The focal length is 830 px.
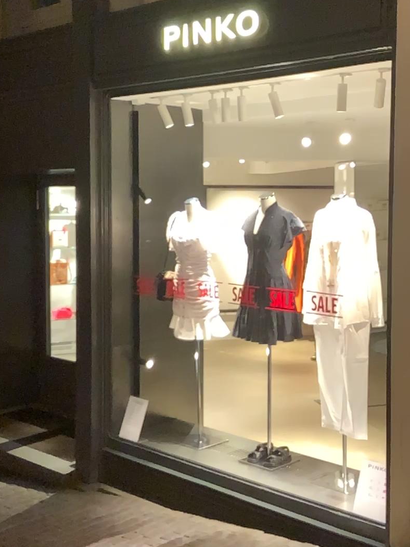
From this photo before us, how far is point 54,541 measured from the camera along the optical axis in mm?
4917

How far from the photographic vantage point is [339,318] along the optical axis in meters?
4.44

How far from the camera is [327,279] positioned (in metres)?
4.72

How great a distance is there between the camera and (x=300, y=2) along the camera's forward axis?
442 cm

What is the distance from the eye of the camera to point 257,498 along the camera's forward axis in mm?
4998

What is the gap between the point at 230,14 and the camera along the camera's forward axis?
4.78 m

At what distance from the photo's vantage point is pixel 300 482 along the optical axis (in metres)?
5.00
